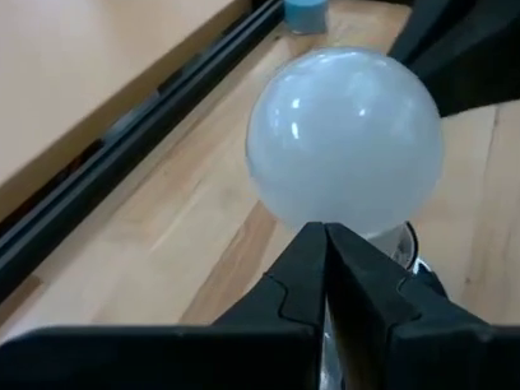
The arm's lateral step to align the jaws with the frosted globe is 0.5 cm to the right.
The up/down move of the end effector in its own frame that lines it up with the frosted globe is 2.3 cm up.
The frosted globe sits 11.3 cm from the camera.
